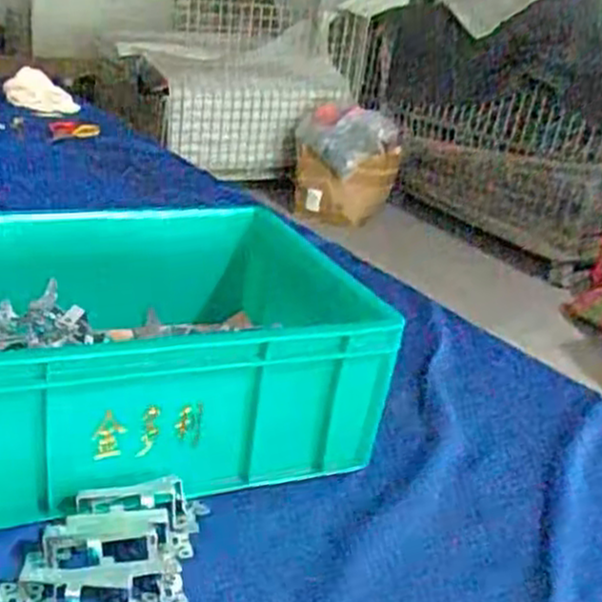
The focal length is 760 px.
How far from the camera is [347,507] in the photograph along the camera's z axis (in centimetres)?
61.4

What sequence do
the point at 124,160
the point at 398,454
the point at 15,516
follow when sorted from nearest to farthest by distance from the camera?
the point at 15,516, the point at 398,454, the point at 124,160

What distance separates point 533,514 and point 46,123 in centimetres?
138.8

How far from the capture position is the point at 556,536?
2.063 feet

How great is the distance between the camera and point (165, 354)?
0.518 metres

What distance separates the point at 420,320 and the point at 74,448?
0.514m

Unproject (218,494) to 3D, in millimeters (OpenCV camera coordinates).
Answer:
(-66, 155, 595)

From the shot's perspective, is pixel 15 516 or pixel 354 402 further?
pixel 354 402

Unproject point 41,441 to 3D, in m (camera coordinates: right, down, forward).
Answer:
(-0.183, 0.099, 0.518)

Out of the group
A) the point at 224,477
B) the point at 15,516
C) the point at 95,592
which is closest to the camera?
the point at 95,592

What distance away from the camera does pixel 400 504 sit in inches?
24.57

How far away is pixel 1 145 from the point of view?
150.0cm

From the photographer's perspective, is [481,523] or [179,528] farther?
[481,523]

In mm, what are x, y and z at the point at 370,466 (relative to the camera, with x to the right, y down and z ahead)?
(59, 143, 656)

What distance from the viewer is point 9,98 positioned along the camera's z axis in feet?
5.743

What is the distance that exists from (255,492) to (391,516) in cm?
11.2

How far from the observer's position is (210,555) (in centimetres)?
54.6

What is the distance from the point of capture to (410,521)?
611 mm

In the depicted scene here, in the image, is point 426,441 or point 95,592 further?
point 426,441

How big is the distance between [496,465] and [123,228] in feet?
1.412

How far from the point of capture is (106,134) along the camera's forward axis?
62.96 inches

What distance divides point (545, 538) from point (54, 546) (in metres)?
0.388

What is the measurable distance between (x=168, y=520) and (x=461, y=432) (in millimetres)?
320
